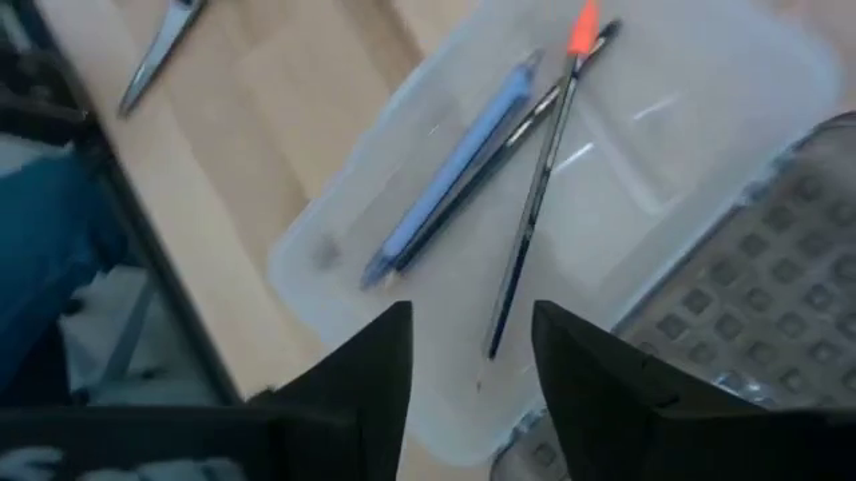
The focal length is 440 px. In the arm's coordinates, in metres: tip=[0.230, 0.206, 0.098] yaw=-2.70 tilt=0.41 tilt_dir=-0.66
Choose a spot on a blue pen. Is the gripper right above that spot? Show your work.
Blue pen: at (515, 88)
Spot straight below the gripper: (493, 281)
Error right in the picture ≈ 0.011 m
Error up in the picture ≈ 0.093 m
Picture right, in the arm's axes = (cos(yaw), sin(yaw)) = (cos(-2.70), sin(-2.70)) = (-0.904, -0.427)
Picture up, in the arm's axes = (-sin(yaw), cos(yaw)) = (0.427, -0.904)
Move = error right * picture right + error up * picture up = 0.011 * (-0.904, -0.427) + 0.093 * (0.427, -0.904) = (0.030, -0.089) m
Goal = tip + move = (0.230, 0.206) + (0.030, -0.089) = (0.260, 0.117) m
Length of the move = sqrt(0.030^2 + (-0.089)^2) = 0.094 m
Lined up (within 0.02 m)? 0.094 >= 0.02, so no
